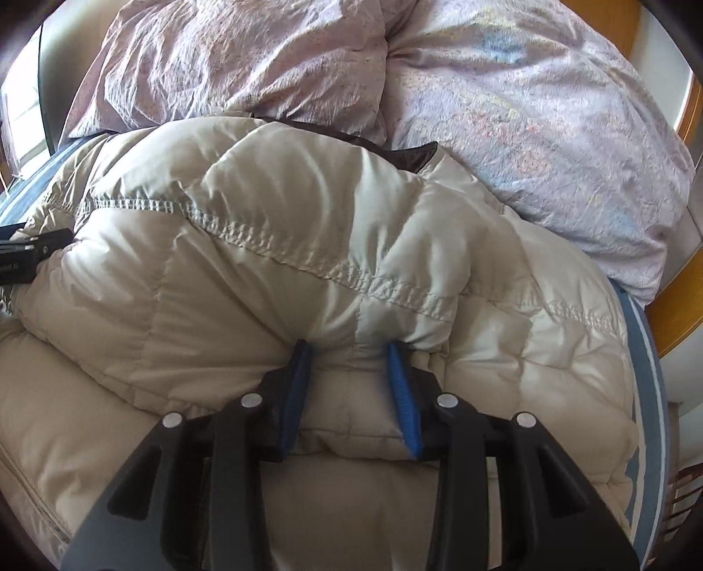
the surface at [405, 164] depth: 0.227 meters
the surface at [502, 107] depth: 0.197 meters
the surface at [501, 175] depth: 0.232 meters
